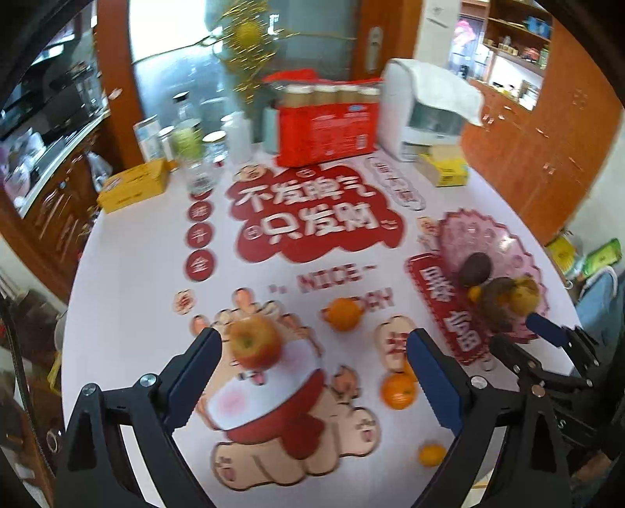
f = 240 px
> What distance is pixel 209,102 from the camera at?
Approximately 43.9 cm.
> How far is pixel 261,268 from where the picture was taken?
Approximately 36.1 cm.
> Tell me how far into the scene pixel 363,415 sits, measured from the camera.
Approximately 24.5 cm.
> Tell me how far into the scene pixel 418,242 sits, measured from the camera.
Approximately 41.8 cm.
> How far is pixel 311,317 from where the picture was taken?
Approximately 32.1 cm.
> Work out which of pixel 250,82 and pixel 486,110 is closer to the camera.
Pixel 250,82.
